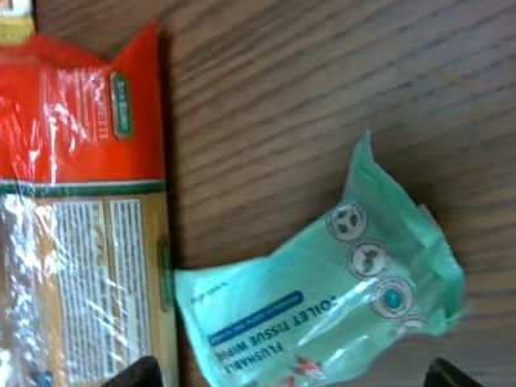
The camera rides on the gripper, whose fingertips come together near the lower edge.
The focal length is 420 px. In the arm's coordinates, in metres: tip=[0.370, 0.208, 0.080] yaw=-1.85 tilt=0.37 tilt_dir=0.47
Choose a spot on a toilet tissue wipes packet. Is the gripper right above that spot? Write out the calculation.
Toilet tissue wipes packet: pixel (314, 314)
Spot straight below the gripper: (329, 303)
Offset right in the image ≈ -0.006 m
Offset up in the image ≈ -0.004 m
Image right, in the arm's axes = (cos(yaw), sin(yaw)) = (cos(-1.85), sin(-1.85)) = (-0.276, -0.961)
Image up, in the arm's axes = (-sin(yaw), cos(yaw)) = (0.961, -0.276)
Move = offset right · image right + offset up · image up = -0.006 · (-0.276, -0.961) + (-0.004) · (0.961, -0.276) = (-0.002, 0.007) m
New position = tip + move = (0.370, 0.208) + (-0.002, 0.007) = (0.368, 0.215) m
Distance to move = √((-0.002)² + 0.007²) = 0.007 m
Lined up (within 0.02 m)? 0.007 < 0.02, so yes
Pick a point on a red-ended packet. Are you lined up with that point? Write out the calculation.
Red-ended packet: pixel (62, 139)
Spot straight below the gripper: (329, 303)
Offset right in the image ≈ -0.101 m
Offset up in the image ≈ 0.056 m
Image right, in the arm's axes = (cos(yaw), sin(yaw)) = (cos(-1.85), sin(-1.85)) = (-0.276, -0.961)
Image up, in the arm's axes = (-sin(yaw), cos(yaw)) = (0.961, -0.276)
Move = offset right · image right + offset up · image up = -0.101 · (-0.276, -0.961) + 0.056 · (0.961, -0.276) = (0.082, 0.082) m
New position = tip + move = (0.370, 0.208) + (0.082, 0.082) = (0.452, 0.290) m
Distance to move = √(0.082² + 0.082²) = 0.116 m
Lined up (within 0.02 m)? 0.116 ≥ 0.02, so no
